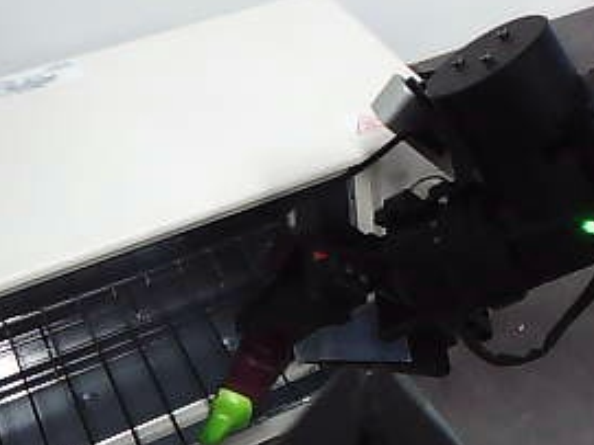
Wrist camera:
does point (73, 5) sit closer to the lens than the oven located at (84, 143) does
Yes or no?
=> no
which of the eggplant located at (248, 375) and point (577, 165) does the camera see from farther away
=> the eggplant located at (248, 375)
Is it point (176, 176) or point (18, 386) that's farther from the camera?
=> point (18, 386)
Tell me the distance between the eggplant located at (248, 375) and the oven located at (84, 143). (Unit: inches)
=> 6.5 inches
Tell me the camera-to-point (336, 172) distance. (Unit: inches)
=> 21.8 inches
